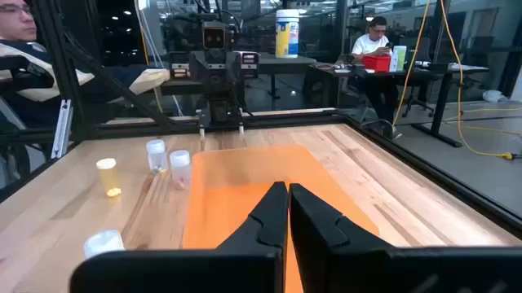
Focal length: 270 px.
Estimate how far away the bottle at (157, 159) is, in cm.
54.0
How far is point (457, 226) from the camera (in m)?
0.358
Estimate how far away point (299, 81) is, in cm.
348.3
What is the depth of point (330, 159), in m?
0.567
